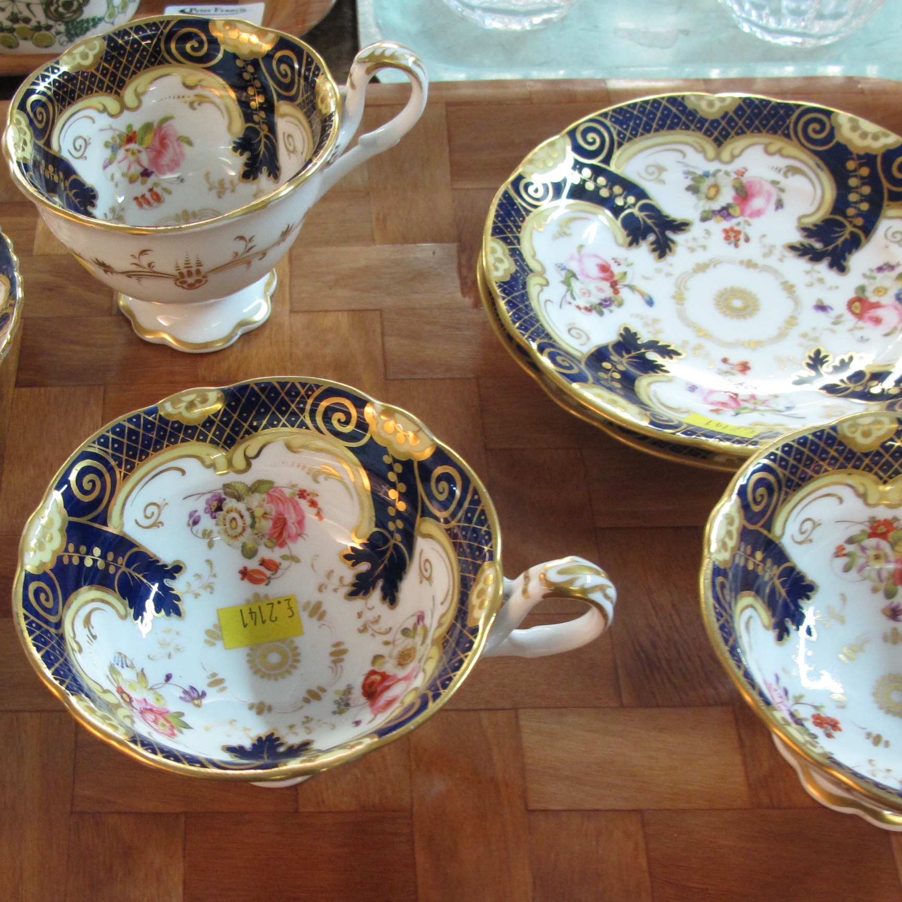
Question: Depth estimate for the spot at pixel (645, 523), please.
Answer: 11.4 in

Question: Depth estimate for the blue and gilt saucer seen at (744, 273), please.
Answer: 12.6 in

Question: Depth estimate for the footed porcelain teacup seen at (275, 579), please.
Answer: 10.3 in

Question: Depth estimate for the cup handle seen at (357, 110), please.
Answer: 11.7 in

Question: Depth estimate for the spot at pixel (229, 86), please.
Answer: 12.8 in

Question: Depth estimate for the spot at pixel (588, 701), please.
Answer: 10.4 in

